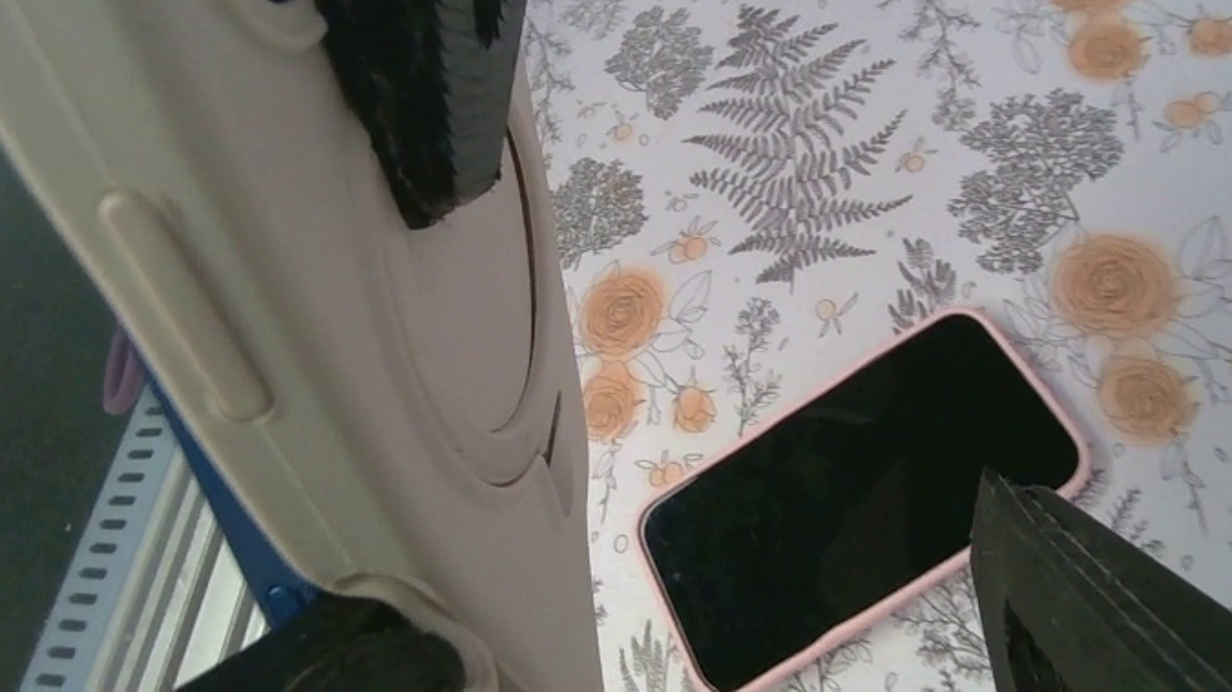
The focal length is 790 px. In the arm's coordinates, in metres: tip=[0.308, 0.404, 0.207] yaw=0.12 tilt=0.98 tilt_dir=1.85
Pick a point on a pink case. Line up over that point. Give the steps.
Pink case: at (842, 632)
Going straight down, the gripper lands at: (899, 646)
Gap right in the picture ≈ -0.018 m
Gap up in the picture ≈ 0.003 m
Picture right, in the arm's axes = (cos(yaw), sin(yaw)) = (cos(0.12), sin(0.12)) = (0.993, 0.120)
Picture up, in the arm's axes = (-sin(yaw), cos(yaw)) = (-0.120, 0.993)
Move = gap right × picture right + gap up × picture up = -0.018 × (0.993, 0.120) + 0.003 × (-0.120, 0.993) = (-0.018, 0.001) m
Target = tip + move = (0.308, 0.404) + (-0.018, 0.001) = (0.290, 0.405) m
Distance to move = √((-0.018)² + 0.001²) = 0.018 m
Lined up before moving (within 0.02 m)? 0.018 < 0.02, so yes
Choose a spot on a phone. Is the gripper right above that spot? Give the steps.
Phone: at (809, 532)
Going straight down, the gripper lands at: (899, 646)
Gap right in the picture ≈ -0.027 m
Gap up in the picture ≈ 0.035 m
Picture right, in the arm's axes = (cos(yaw), sin(yaw)) = (cos(0.12), sin(0.12)) = (0.993, 0.120)
Picture up, in the arm's axes = (-sin(yaw), cos(yaw)) = (-0.120, 0.993)
Move = gap right × picture right + gap up × picture up = -0.027 × (0.993, 0.120) + 0.035 × (-0.120, 0.993) = (-0.031, 0.032) m
Target = tip + move = (0.308, 0.404) + (-0.031, 0.032) = (0.277, 0.436) m
Distance to move = √((-0.031)² + 0.032²) = 0.045 m
Lined up (within 0.02 m)? 0.045 ≥ 0.02, so no
